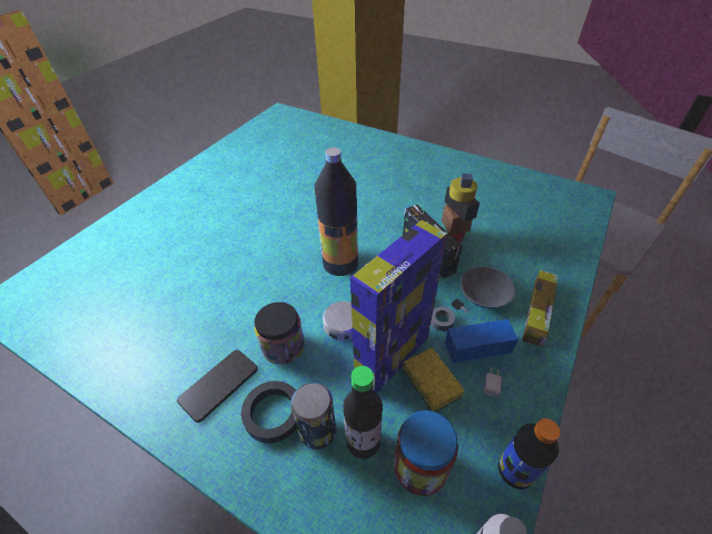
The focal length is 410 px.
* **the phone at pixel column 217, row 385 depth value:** 79.8 centimetres
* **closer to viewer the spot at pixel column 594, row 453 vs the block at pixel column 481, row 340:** the block at pixel column 481, row 340
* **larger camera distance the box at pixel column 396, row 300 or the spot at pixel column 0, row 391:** the spot at pixel column 0, row 391
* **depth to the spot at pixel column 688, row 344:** 191.4 centimetres
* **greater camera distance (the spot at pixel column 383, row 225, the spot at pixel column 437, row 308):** the spot at pixel column 383, row 225
